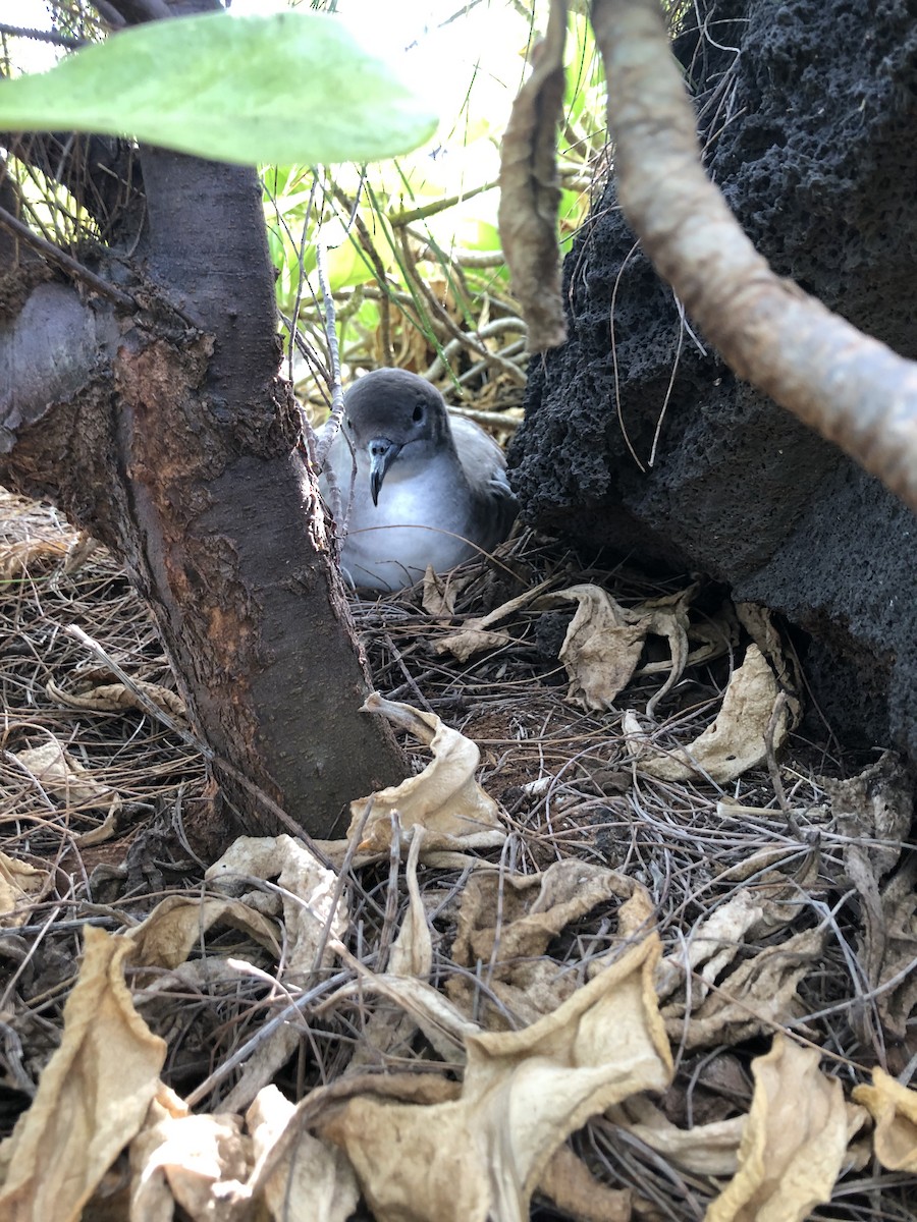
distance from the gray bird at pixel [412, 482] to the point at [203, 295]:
30 centimetres
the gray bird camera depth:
76 centimetres
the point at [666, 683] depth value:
59 centimetres
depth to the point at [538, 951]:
46 centimetres
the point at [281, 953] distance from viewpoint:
46 centimetres
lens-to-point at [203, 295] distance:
47 centimetres
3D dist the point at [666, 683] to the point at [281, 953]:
20 centimetres
